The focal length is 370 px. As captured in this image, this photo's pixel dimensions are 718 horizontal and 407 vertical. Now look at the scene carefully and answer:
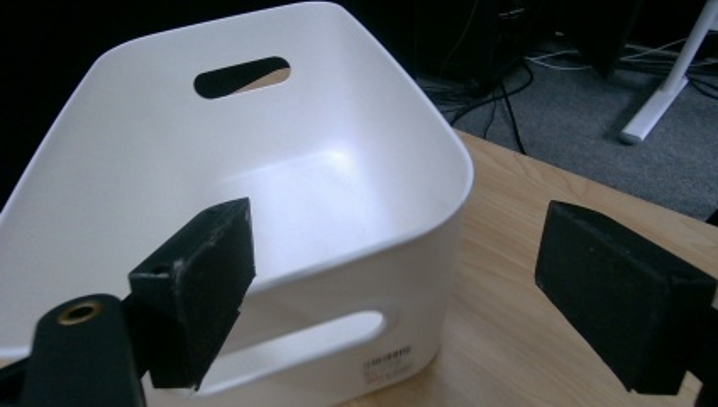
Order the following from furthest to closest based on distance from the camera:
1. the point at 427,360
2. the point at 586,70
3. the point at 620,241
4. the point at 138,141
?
the point at 586,70, the point at 138,141, the point at 427,360, the point at 620,241

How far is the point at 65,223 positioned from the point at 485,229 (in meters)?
0.28

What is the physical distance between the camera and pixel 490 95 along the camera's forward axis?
155.2 cm

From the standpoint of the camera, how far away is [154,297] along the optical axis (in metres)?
0.06

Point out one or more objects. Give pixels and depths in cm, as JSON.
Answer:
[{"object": "label", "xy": [385, 363], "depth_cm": 18.1}]

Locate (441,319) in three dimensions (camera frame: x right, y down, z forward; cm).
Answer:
(4.1, 5.7, 18.2)

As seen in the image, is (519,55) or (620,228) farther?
(519,55)

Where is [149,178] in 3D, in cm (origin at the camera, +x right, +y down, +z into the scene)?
(-17.0, -2.1, 29.9)

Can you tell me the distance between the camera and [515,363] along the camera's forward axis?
223mm

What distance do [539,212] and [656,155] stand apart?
1213mm

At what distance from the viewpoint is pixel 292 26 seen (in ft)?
1.00

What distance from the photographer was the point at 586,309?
3.13 inches

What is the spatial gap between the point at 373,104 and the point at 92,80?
19.8 centimetres

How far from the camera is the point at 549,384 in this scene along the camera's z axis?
21.3cm

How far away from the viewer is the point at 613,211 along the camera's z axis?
0.29 m

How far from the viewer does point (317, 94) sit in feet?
1.14

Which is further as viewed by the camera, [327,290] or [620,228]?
[327,290]

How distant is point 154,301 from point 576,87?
1811 millimetres
